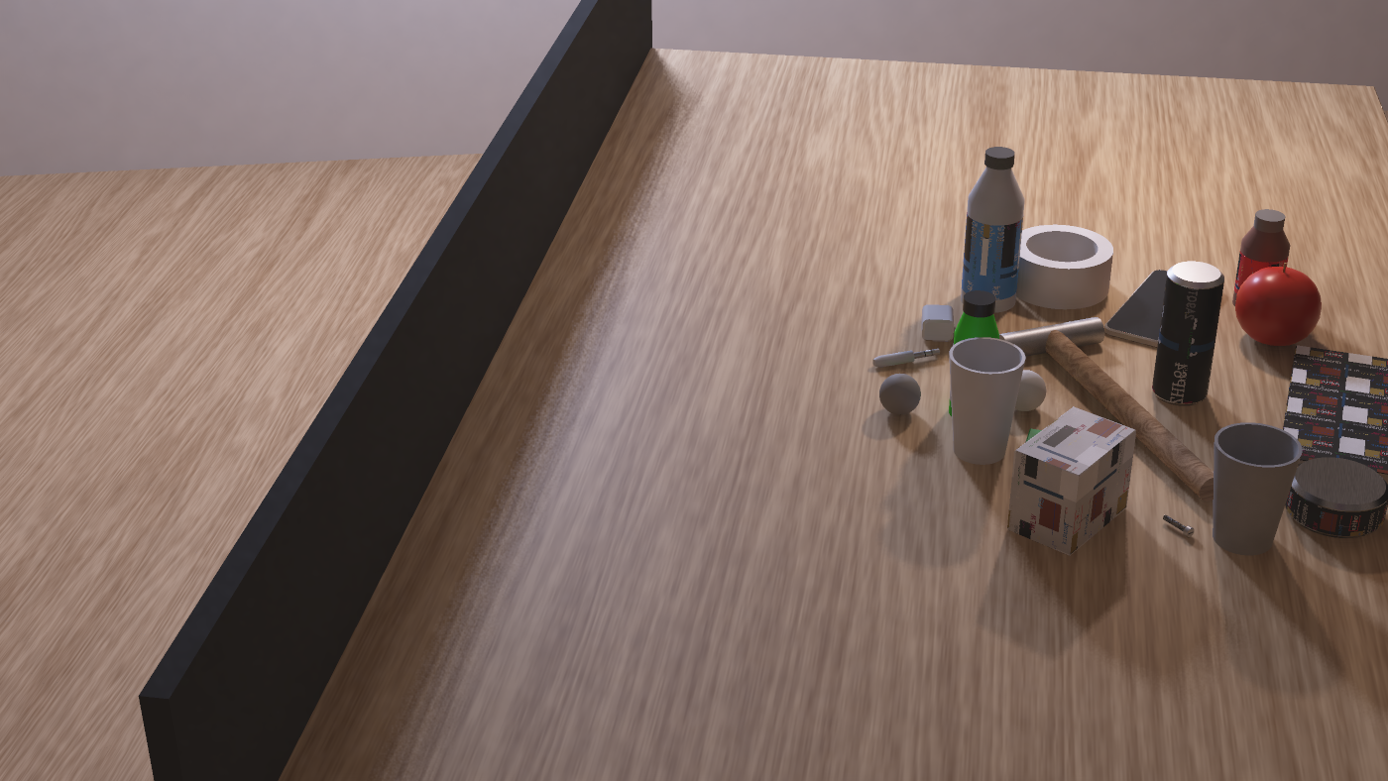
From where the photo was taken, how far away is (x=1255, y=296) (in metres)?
1.97

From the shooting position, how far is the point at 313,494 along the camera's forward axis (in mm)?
1462

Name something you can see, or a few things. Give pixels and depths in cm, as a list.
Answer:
- ball [1030,391]: 186.3 cm
- hammer [1113,394]: 186.8 cm

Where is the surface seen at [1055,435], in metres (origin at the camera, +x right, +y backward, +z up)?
(0.312, -1.691, -0.039)

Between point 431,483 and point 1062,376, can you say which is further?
point 1062,376

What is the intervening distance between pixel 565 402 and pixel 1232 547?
0.64m

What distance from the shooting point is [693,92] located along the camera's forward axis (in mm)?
2614

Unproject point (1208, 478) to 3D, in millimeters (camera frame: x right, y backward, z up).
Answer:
(457, -1738, -78)

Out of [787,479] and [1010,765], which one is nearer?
[1010,765]

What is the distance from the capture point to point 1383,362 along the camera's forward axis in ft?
6.34

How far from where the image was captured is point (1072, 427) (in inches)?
67.04

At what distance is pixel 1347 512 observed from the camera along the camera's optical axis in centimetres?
168.2

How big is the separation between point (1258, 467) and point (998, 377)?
245 mm

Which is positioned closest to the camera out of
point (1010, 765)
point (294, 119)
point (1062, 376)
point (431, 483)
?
point (1010, 765)

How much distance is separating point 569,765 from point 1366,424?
853mm

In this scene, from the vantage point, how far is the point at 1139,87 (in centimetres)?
262.5

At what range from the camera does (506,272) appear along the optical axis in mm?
2010

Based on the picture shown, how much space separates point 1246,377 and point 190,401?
2346 millimetres
